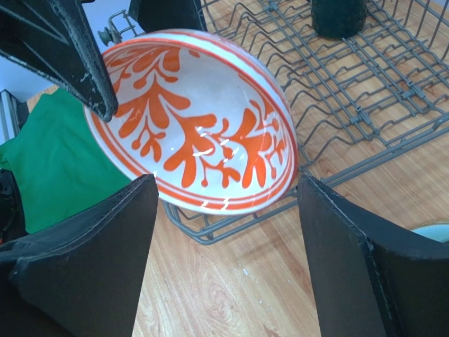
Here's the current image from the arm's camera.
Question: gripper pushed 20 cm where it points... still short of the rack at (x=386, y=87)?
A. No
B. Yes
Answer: B

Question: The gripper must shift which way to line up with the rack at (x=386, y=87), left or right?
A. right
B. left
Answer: A

